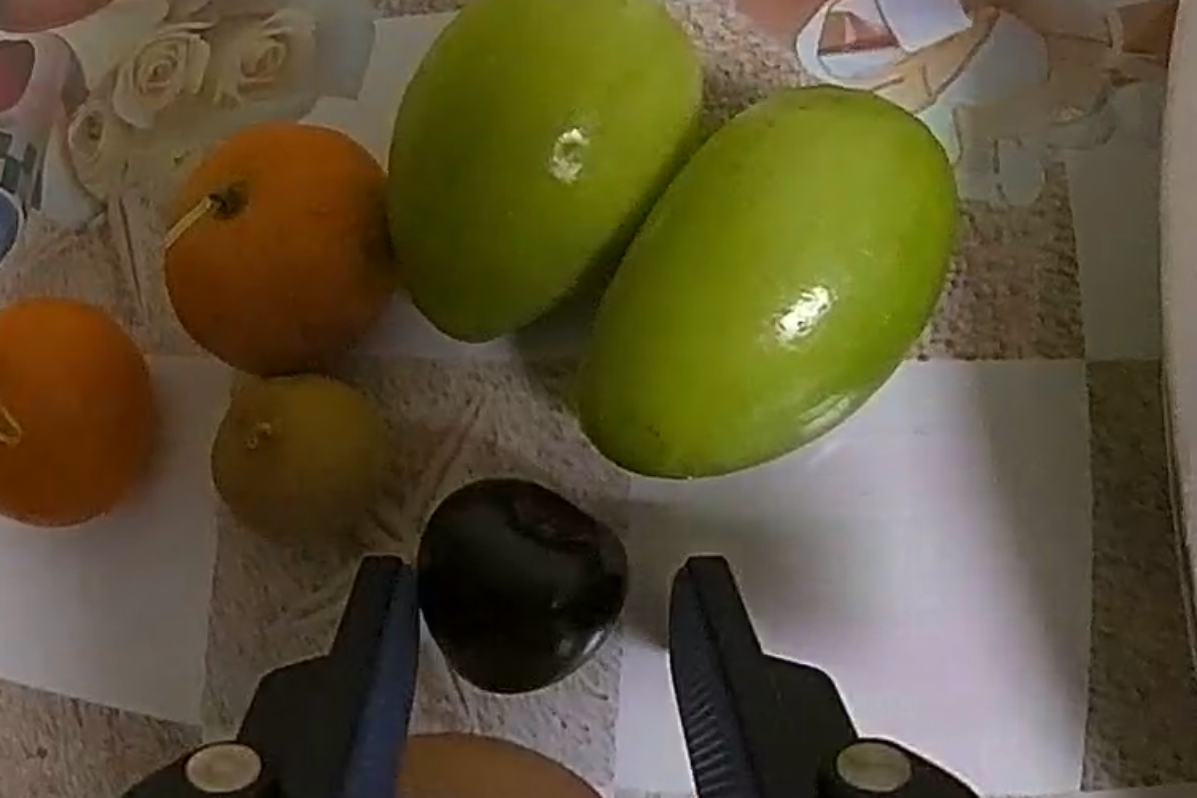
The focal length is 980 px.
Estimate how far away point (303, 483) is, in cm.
12.8
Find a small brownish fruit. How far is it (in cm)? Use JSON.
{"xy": [298, 448], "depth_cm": 12.9}
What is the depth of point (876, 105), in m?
0.112
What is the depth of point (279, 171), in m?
0.133
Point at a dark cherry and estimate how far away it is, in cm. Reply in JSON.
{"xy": [526, 591], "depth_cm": 11.8}
